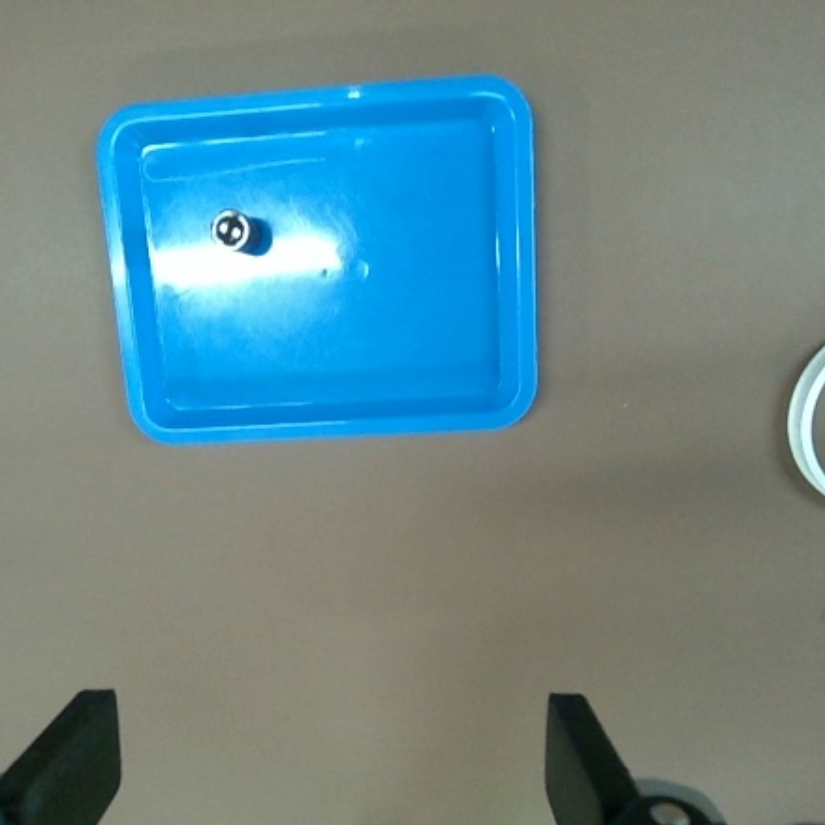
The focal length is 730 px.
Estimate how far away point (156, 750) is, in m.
0.70
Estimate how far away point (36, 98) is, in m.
0.58
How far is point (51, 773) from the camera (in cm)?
12.1
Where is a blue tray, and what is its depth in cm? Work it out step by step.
Position in the image: (361, 305)
Opposite edges: (113, 280), (532, 248)
Span in the image = √((532 - 113)² + (280 - 248)²) = 420 px
True span ≈ 33.2 cm
Depth = focal length × true span / span in the image = 730 × 33.2 / 420 = 57.7 cm
